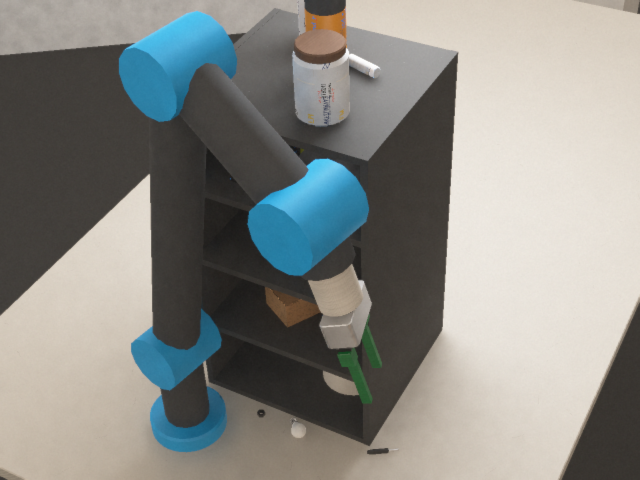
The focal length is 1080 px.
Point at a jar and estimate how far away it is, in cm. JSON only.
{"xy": [321, 77], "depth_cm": 147.7}
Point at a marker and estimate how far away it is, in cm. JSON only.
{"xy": [363, 66], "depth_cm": 162.8}
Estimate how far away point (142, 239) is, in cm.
230.8
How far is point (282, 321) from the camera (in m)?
1.876
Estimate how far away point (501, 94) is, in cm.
268.4
